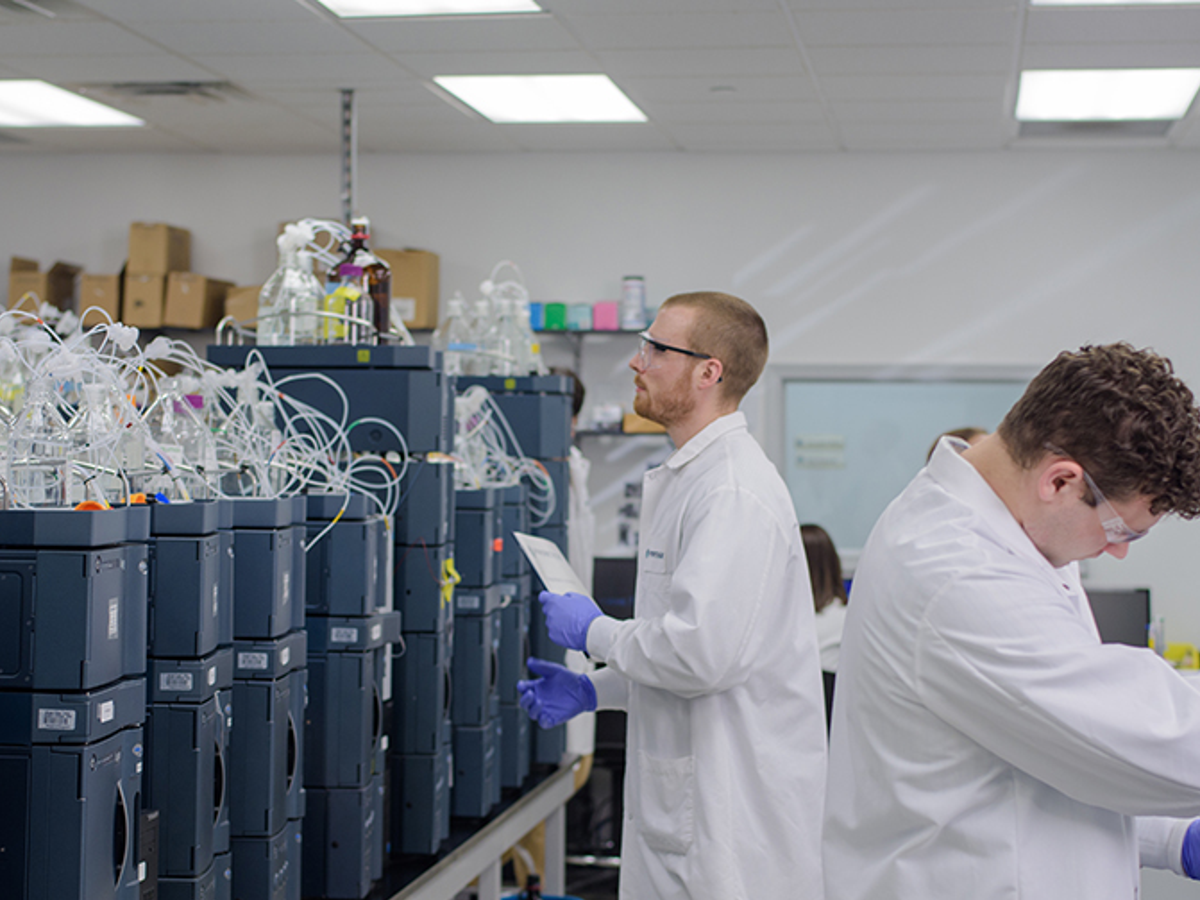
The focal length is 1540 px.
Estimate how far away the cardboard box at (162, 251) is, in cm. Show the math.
Endpoints: (128, 247), (190, 247)
Real span ≈ 26.9 cm
Apparent span = 190 - 128 = 62 px
Depth = focal length * real span / apparent span = 1540 * 26.9 / 62 = 668.2 cm
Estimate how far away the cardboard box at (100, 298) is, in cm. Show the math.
Endpoints: (89, 272), (89, 326)
Real span ≈ 23.7 cm
Apparent span = 326 - 272 = 54 px
Depth = focal length * real span / apparent span = 1540 * 23.7 / 54 = 675.9 cm
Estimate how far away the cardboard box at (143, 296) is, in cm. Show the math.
Endpoints: (144, 273), (144, 328)
Real span ≈ 24.0 cm
Apparent span = 328 - 273 = 55 px
Depth = focal length * real span / apparent span = 1540 * 24.0 / 55 = 672.0 cm
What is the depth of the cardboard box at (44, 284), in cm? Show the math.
Endpoints: (9, 270), (82, 270)
Real span ≈ 32.1 cm
Apparent span = 82 - 9 = 73 px
Depth = focal length * real span / apparent span = 1540 * 32.1 / 73 = 677.2 cm
